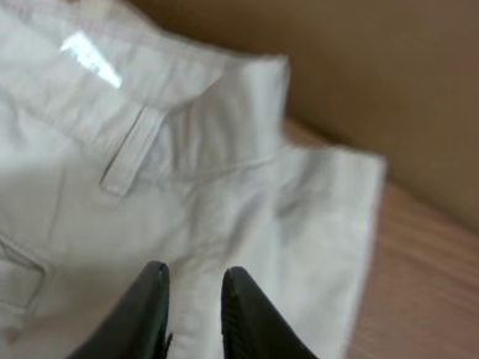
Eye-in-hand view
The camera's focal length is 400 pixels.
Question: what depth is the cloth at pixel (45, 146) at
Answer: 18.5 cm

Question: Which direction, left or right, aligns the end effector with the cloth?
Answer: Left

